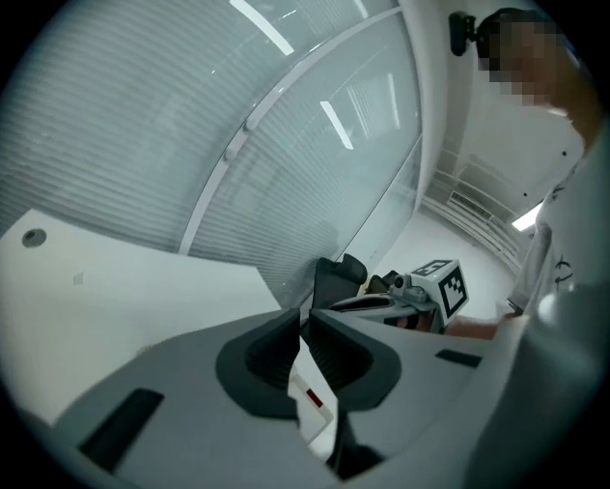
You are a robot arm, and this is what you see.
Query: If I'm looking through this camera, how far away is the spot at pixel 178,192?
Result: The spot at pixel 178,192 sits 12.2 in from the camera.
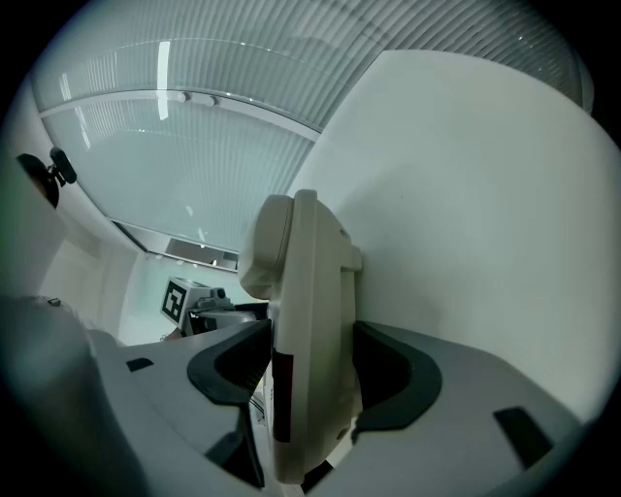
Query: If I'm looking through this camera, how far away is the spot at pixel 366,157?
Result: The spot at pixel 366,157 sits 5.8 in from the camera.
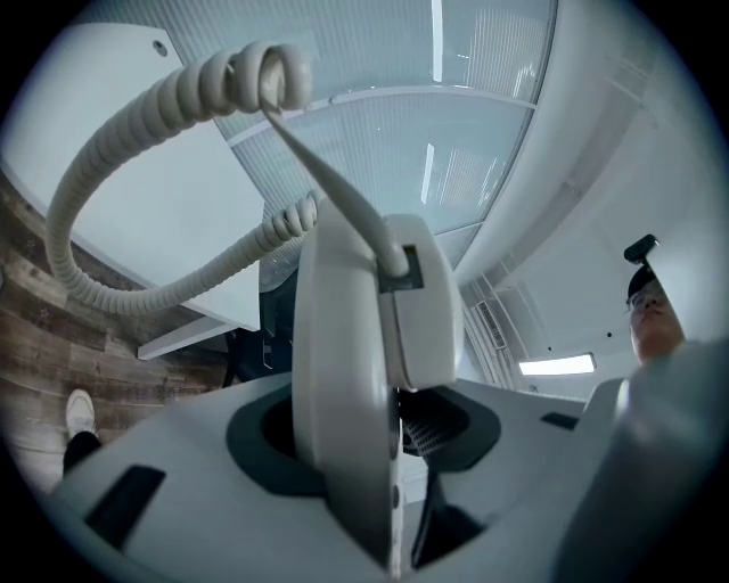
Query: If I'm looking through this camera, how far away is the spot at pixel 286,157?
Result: The spot at pixel 286,157 sits 22.3 in from the camera.
